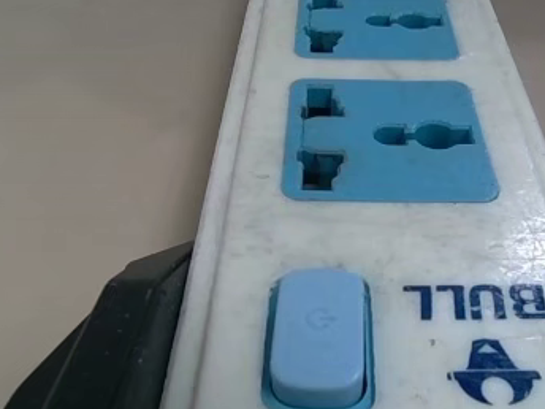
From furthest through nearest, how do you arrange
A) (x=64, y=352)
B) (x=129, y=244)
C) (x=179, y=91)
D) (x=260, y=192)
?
(x=179, y=91) > (x=129, y=244) > (x=260, y=192) > (x=64, y=352)

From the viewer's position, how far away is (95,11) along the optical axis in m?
0.207

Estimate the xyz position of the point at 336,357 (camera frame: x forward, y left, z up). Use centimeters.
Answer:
(7.0, -0.7, -1.7)

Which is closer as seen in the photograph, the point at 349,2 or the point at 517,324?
the point at 517,324

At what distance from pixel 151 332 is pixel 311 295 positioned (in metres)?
0.019

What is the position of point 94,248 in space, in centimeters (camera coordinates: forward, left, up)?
(13.4, 3.7, -0.9)

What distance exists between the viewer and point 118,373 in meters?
0.067

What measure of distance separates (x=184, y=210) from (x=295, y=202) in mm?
52

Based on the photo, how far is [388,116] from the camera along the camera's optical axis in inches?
4.27

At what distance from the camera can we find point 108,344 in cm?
7.1

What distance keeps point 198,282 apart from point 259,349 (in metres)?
0.015

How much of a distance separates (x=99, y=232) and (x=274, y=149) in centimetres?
5.2

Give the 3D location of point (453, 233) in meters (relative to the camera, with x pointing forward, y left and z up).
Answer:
(0.087, -0.026, -0.004)

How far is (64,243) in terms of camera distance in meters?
0.135

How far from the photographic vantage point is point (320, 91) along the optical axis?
11.7cm

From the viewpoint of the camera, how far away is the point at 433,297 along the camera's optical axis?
79mm

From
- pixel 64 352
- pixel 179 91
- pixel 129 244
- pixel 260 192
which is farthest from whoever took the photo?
pixel 179 91

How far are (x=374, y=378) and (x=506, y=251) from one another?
27 millimetres

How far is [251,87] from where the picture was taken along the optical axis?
120 mm

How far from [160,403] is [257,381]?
0.012 meters

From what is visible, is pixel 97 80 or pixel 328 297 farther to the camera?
pixel 97 80

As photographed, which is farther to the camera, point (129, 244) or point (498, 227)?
point (129, 244)

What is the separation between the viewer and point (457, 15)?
0.447 feet
